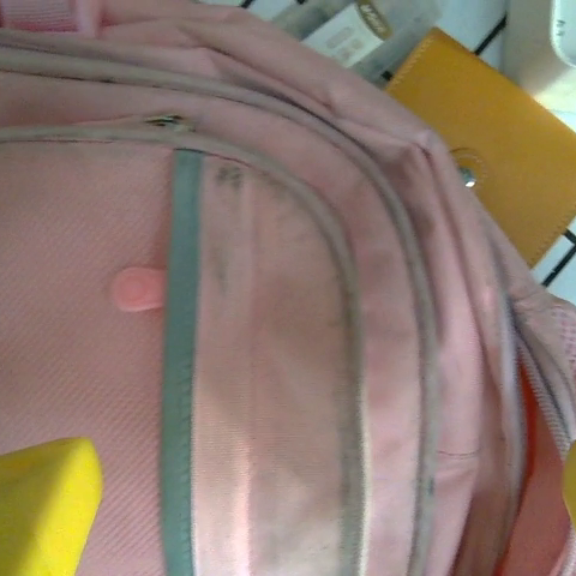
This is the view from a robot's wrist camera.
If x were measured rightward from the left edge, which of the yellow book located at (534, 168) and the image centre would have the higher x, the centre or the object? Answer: The object
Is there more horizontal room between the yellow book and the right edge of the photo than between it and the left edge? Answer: No
